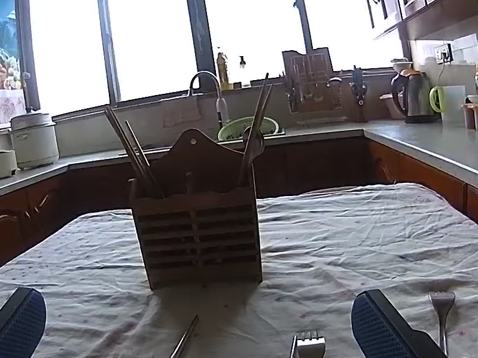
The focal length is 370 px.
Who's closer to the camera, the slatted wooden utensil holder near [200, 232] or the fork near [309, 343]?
the fork
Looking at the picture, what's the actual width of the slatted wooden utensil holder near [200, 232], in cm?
14.4 cm
